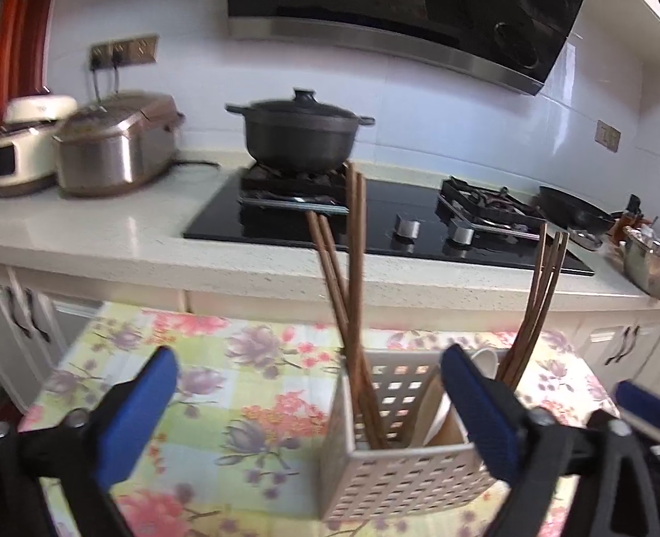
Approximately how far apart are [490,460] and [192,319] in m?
0.43

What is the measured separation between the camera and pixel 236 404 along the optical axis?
0.33m

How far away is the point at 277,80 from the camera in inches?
31.23

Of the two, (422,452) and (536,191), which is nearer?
(422,452)

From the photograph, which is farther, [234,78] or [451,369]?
[234,78]

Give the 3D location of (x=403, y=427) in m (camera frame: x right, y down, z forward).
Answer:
(0.067, 0.142, 0.264)

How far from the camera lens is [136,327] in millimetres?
398

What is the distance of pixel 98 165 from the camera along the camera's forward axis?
50.7cm

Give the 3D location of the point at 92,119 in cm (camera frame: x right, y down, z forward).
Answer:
(-47.1, -29.8, 47.4)

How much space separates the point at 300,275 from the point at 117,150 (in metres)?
0.46

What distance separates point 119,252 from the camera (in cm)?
38.9

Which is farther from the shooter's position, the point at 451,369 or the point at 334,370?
the point at 334,370

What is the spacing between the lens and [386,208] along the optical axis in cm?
66.4

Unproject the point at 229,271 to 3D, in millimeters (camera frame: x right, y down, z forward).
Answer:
(-124, 4, 392)

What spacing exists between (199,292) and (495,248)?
51.8cm

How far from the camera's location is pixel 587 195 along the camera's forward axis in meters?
1.00

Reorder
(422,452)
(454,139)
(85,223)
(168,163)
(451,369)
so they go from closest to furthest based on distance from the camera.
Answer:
(451,369)
(422,452)
(85,223)
(168,163)
(454,139)

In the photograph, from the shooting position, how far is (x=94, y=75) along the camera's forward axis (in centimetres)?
69.8

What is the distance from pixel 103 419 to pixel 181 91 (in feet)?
3.19

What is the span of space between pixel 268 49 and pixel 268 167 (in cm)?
43.8

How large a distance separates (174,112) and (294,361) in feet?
2.20

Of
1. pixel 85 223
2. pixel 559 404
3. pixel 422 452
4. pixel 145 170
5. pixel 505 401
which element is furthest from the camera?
pixel 145 170

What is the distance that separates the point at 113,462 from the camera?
0.06m
